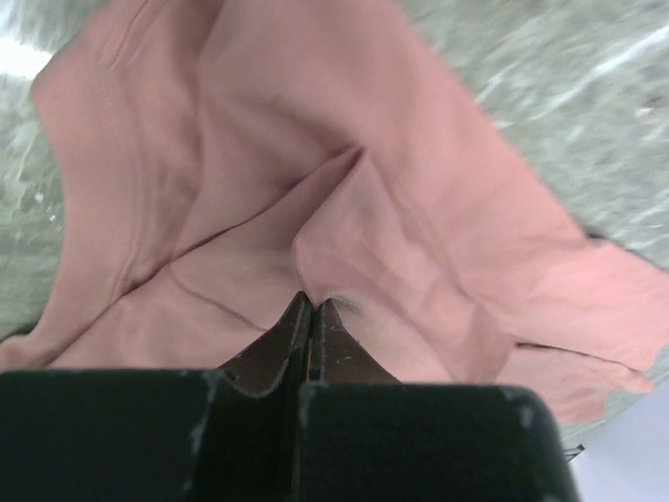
need distance the surface at (36, 336) to the surface at (663, 294) 50.6 cm
Say which is nearer to the lens: the surface at (77, 210) or the surface at (36, 336). the surface at (77, 210)
Please tell me the depth of the surface at (43, 202) as seen from the camera. 14.1 cm
